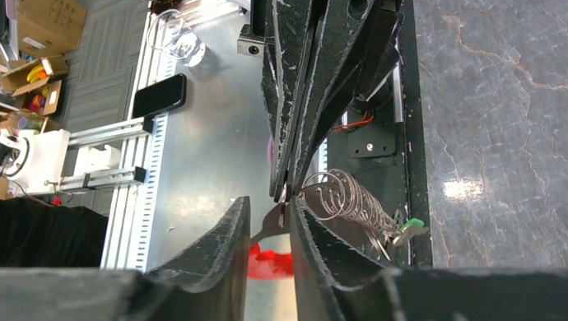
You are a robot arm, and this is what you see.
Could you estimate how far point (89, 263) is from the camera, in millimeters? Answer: 1015 mm.
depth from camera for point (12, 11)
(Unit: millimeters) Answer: 418 mm.
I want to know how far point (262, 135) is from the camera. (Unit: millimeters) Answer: 622 mm.
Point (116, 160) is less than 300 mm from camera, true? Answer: No.
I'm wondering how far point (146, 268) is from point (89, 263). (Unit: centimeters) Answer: 49.2 cm.
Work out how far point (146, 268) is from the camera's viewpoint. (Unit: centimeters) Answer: 65.0 cm.
